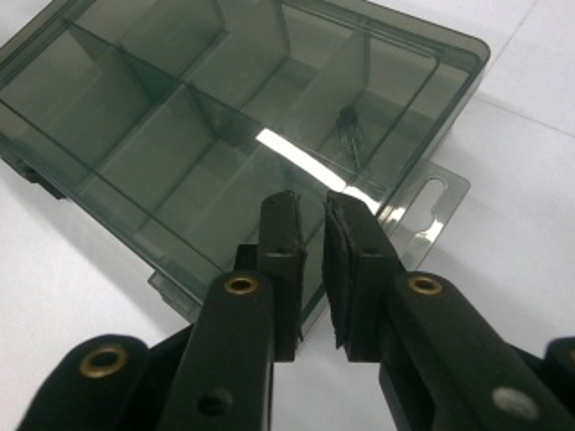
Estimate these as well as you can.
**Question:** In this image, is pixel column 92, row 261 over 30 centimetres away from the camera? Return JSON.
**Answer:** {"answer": false}

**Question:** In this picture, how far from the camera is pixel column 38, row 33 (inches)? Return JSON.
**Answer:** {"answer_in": 7.4}

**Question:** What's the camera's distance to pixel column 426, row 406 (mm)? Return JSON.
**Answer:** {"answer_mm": 61}

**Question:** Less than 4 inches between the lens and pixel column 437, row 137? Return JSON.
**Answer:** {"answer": false}

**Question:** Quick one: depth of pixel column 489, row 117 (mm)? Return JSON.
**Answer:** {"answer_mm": 181}

